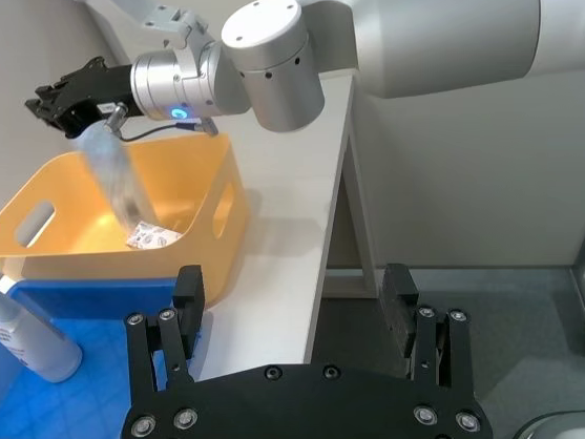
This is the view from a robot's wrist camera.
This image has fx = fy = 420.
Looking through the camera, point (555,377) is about 42 inches away.
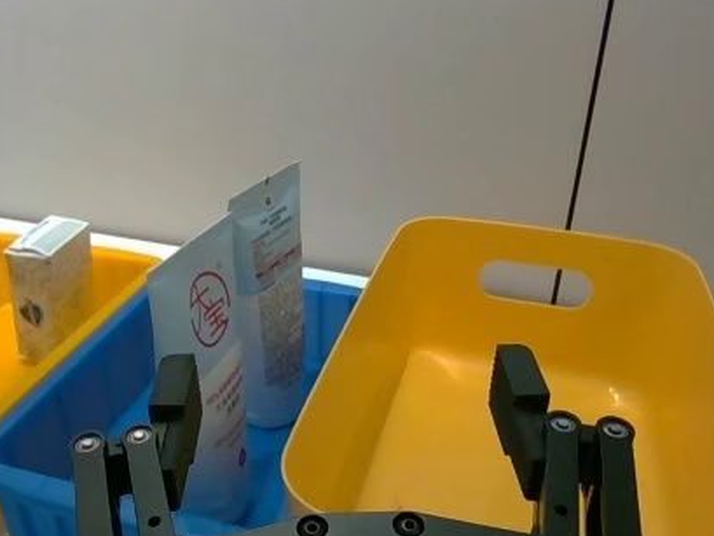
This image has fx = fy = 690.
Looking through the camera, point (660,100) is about 21 inches away.
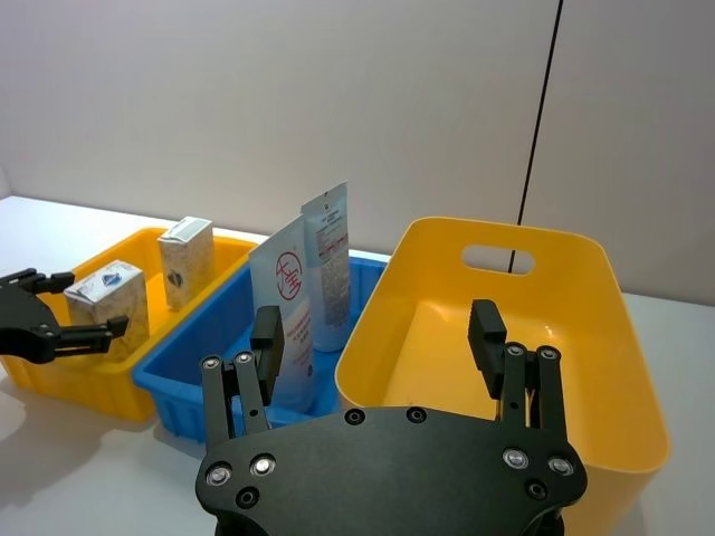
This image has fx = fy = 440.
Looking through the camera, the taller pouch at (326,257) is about 16 inches away.
